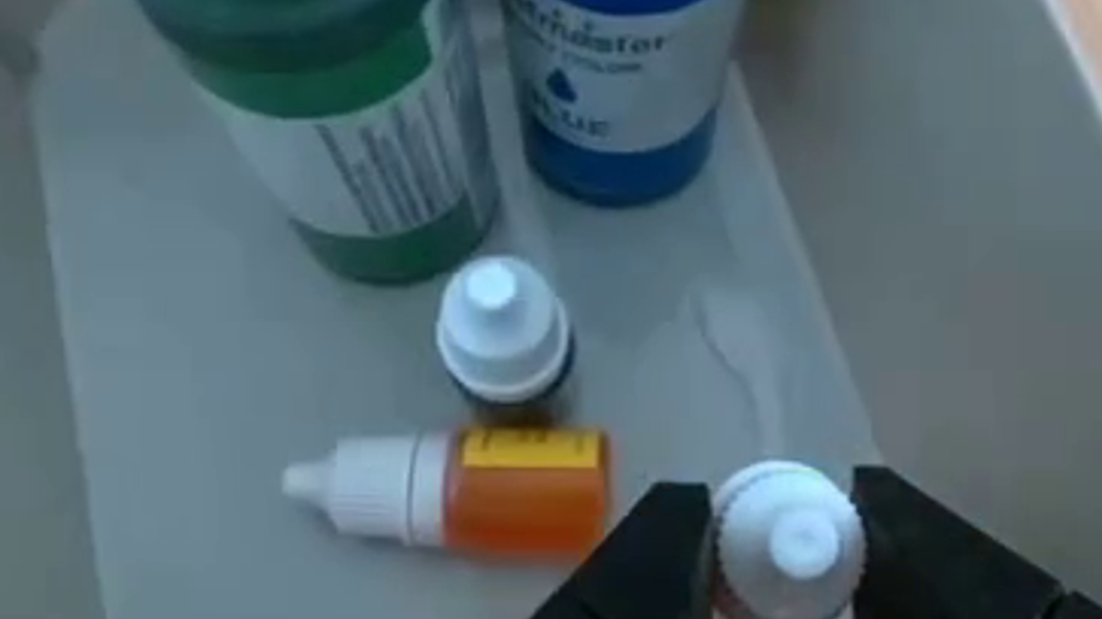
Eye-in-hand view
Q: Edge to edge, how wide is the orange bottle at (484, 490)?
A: The width of the orange bottle at (484, 490) is 1.6 cm.
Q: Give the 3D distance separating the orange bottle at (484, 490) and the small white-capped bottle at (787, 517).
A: The straight-line distance between the orange bottle at (484, 490) and the small white-capped bottle at (787, 517) is 6.4 cm.
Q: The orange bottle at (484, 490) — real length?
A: From one end to the other, the orange bottle at (484, 490) is roughly 5.1 cm.
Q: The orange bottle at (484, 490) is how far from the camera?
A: The estimated depth of the orange bottle at (484, 490) from the camera is 14.1 cm.
